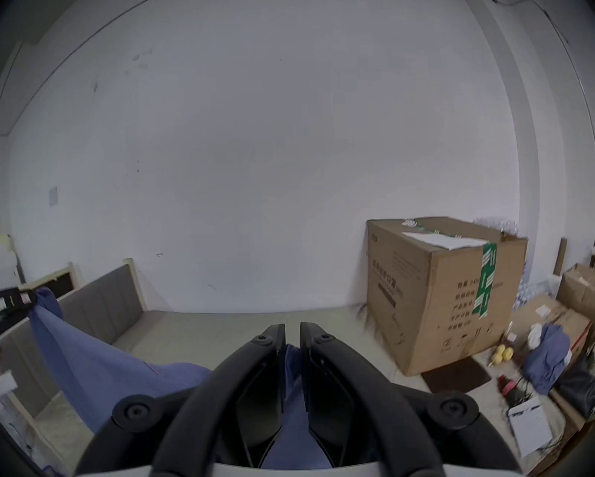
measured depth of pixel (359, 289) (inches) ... 47
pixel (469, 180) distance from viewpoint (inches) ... 41
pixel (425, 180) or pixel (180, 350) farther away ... pixel (425, 180)
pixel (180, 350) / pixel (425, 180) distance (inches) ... 62
